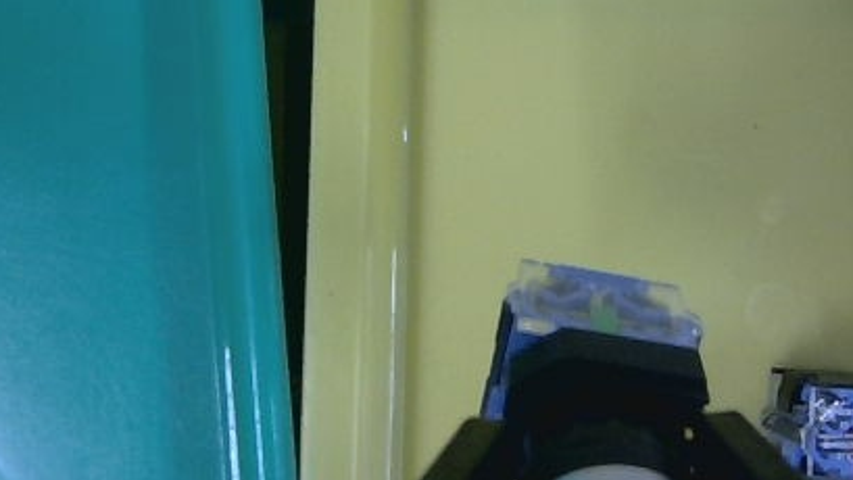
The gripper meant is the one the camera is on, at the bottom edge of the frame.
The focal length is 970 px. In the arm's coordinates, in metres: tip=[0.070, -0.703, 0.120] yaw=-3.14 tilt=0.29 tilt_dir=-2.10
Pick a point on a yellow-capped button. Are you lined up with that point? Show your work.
Yellow-capped button: at (597, 447)
Spot straight below the gripper: (513, 377)
Error right in the picture ~ -0.005 m, after correcting for the viewing angle (in raw pixels, the point is right of the landing spot)
Error up in the picture ~ 0.006 m, after correcting for the viewing angle (in raw pixels, the point is below the landing spot)
Picture right, in the arm's axes = (cos(yaw), sin(yaw)) = (cos(-3.14), sin(-3.14)) = (-1.000, -0.002)
Picture up, in the arm's axes = (-sin(yaw), cos(yaw)) = (0.002, -1.000)
Move = error right * picture right + error up * picture up = -0.005 * (-1.000, -0.002) + 0.006 * (0.002, -1.000) = (0.005, -0.006) m
Goal = tip + move = (0.070, -0.703) + (0.005, -0.006) = (0.075, -0.709) m
Distance to move = sqrt(0.005**2 + (-0.006)**2) = 0.008 m
Lined up (within 0.02 m)? 0.008 < 0.02, so yes
